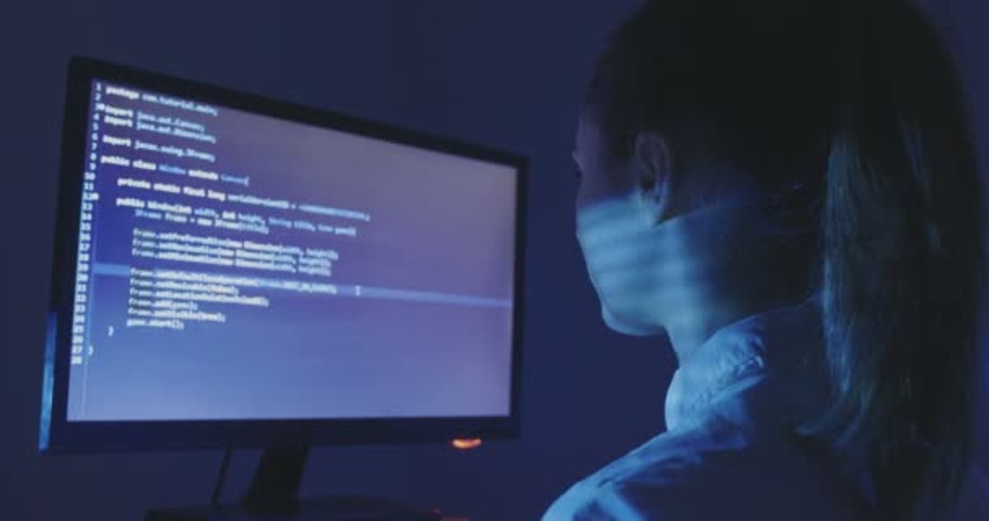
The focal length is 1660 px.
Which lies at the greater depth: point <560, 272> or the computer monitor at <274, 274>? Answer in JSON.
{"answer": "point <560, 272>"}
Does the gap between the lens and point <296, 448> exceed 2.1 meters? Answer in JSON.
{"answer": false}
depth check: point <348, 75> beyond point <592, 197>? Answer in JSON.
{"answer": true}
